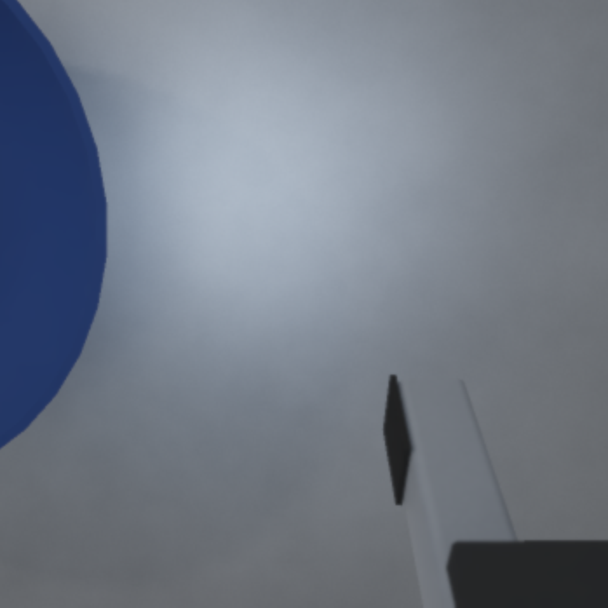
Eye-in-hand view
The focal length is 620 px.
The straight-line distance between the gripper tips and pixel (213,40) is 13.0 centimeters.
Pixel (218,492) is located 12.6 centimeters from the end effector's fingertips.
